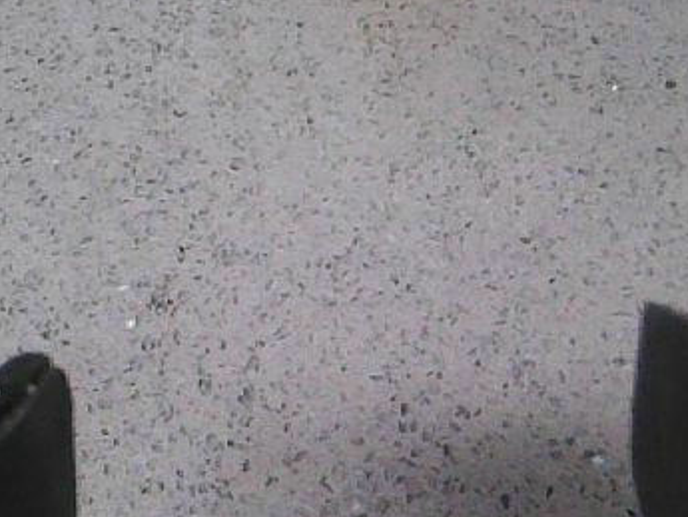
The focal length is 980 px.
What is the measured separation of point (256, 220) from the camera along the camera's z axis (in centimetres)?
28.5

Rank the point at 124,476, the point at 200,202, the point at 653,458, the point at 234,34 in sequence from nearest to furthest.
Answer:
1. the point at 653,458
2. the point at 124,476
3. the point at 200,202
4. the point at 234,34

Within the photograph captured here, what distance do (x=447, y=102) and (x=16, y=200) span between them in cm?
13.2

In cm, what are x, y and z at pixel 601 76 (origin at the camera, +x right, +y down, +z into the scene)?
(8.1, -5.7, 30.6)

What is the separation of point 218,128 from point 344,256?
0.186 feet

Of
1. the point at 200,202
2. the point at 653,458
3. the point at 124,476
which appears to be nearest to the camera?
the point at 653,458

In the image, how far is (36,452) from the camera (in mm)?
106

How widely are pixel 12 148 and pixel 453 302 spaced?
0.453 feet

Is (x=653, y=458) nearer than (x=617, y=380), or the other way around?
(x=653, y=458)

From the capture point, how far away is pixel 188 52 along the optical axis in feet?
1.007

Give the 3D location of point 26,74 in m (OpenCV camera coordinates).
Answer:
(-0.099, -0.057, 0.303)

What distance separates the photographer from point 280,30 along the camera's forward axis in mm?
311

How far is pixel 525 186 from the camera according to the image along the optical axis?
0.952 feet

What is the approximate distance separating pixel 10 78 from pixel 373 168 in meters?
0.117

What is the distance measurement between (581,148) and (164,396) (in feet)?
0.462

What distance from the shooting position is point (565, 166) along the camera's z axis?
293 mm

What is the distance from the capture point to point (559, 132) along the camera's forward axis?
297 mm

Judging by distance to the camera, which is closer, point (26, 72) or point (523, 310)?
point (523, 310)

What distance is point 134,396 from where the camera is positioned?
264mm

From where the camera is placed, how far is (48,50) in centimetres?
30.6

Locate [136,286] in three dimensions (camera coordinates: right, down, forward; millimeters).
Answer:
(-58, 8, 276)

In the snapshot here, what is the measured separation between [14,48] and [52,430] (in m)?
0.226

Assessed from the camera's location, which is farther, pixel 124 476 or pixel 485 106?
pixel 485 106
